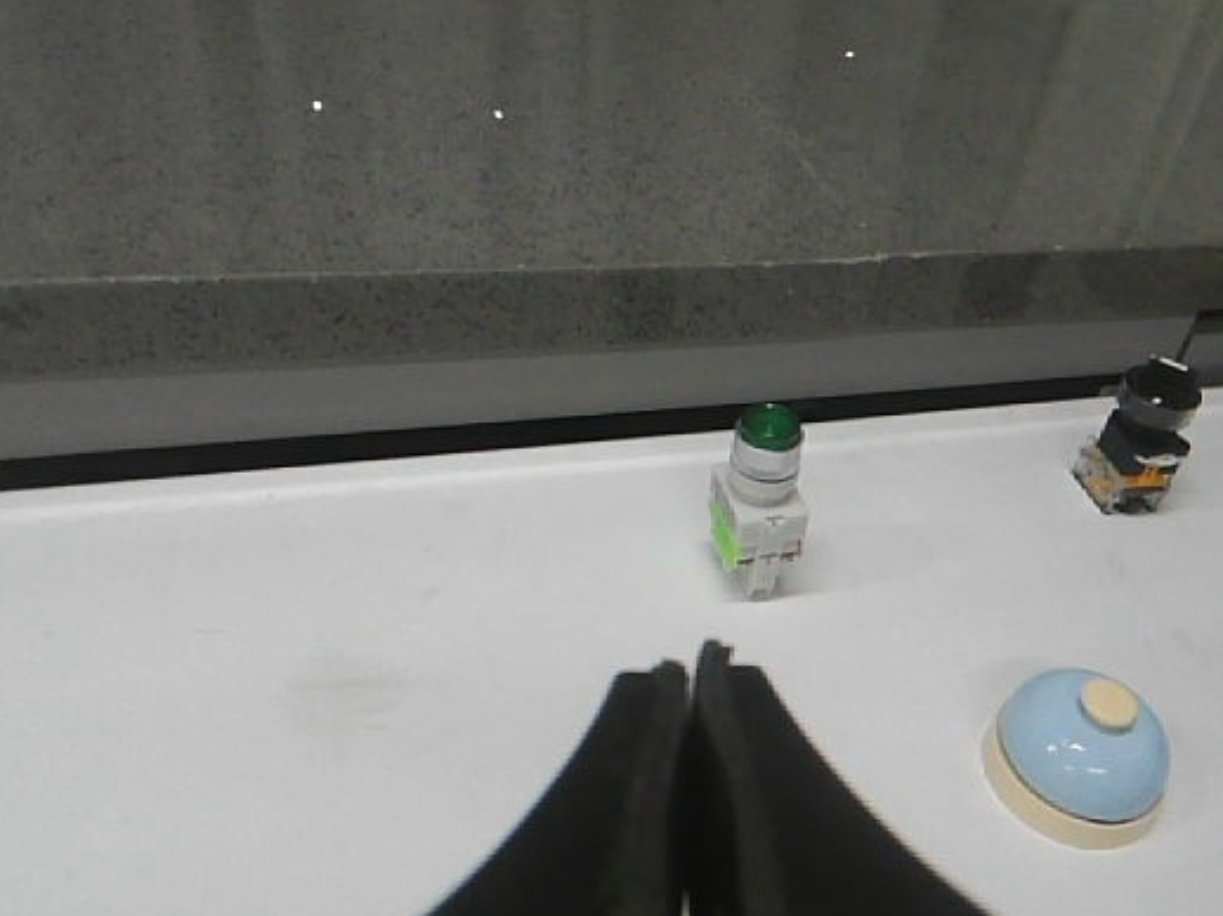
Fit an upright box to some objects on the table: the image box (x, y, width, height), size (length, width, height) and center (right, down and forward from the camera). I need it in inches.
light blue dome button: [985, 668, 184, 180]; [2.2, 1.7, 1.7]; [6.3, 4.1, 15.5] in

